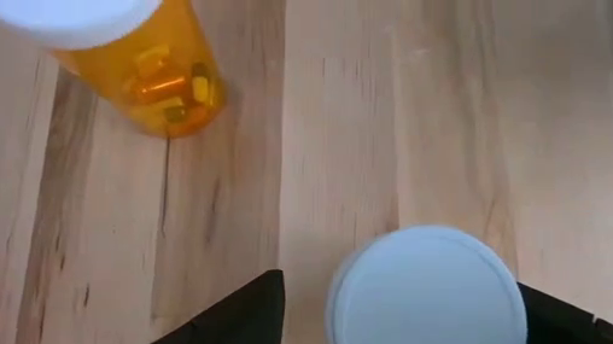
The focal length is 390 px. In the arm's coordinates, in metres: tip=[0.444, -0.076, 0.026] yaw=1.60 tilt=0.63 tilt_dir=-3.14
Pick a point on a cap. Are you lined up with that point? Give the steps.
Cap: pixel (427, 325)
Where the gripper would land if it went straight down: (388, 283)
Gap right in the picture ≈ 0.003 m
Gap up in the picture ≈ -0.011 m
Picture right, in the arm's axes = (cos(yaw), sin(yaw)) = (cos(1.60), sin(1.60)) = (-0.029, 1.000)
Picture up, in the arm's axes = (-sin(yaw), cos(yaw)) = (-1.000, -0.029)
Move = gap right × picture right + gap up × picture up = 0.003 × (-0.029, 1.000) + (-0.011) × (-1.000, -0.029) = (0.011, 0.003) m
Target = tip + move = (0.444, -0.076) + (0.011, 0.003) = (0.455, -0.073) m
Length of the move = √(0.011² + 0.003²) = 0.011 m
Lined up (within 0.02 m)? 0.011 < 0.02, so yes
